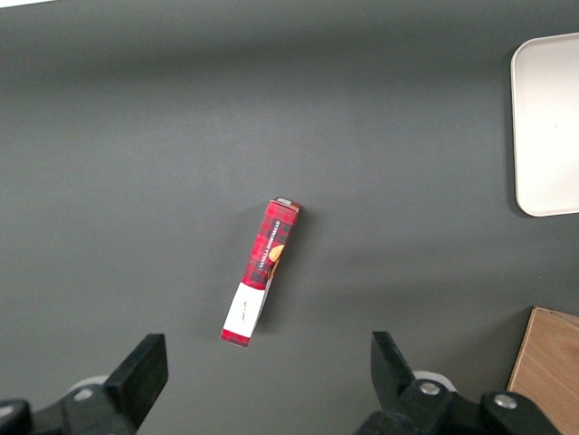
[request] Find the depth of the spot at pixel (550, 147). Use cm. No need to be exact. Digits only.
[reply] 53
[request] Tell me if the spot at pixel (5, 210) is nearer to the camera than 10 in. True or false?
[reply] False
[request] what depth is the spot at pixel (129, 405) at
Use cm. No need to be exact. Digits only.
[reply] 11
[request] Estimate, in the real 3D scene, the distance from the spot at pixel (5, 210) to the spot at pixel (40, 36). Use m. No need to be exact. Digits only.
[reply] 0.28
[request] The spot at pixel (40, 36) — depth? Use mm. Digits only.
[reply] 538
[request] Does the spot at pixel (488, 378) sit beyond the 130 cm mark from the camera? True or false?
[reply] False
